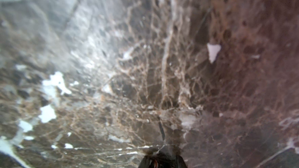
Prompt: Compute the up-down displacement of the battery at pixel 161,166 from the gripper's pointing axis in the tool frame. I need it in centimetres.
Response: Down: 0.8 cm

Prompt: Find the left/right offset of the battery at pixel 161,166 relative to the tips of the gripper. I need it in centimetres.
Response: Right: 0.1 cm

